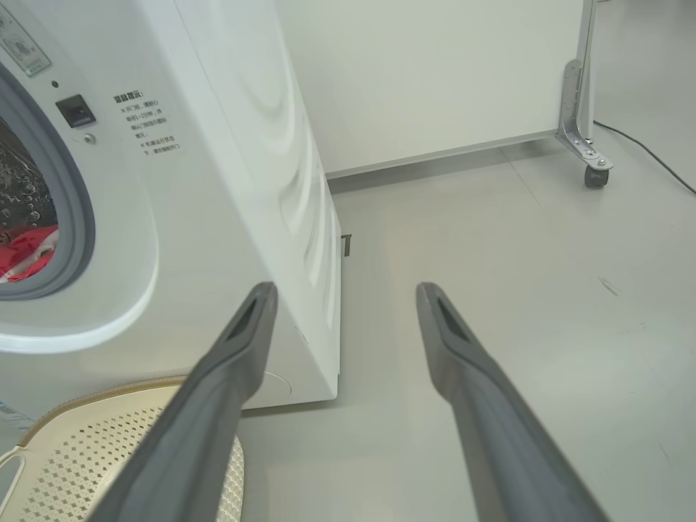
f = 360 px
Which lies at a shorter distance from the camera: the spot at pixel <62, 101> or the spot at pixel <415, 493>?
The spot at pixel <62, 101>.

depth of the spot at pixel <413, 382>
Approx. 50.4 centimeters.

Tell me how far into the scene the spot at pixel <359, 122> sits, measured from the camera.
Approx. 81.0 centimeters.

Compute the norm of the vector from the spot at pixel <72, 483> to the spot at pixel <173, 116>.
Approx. 50.3 centimeters.

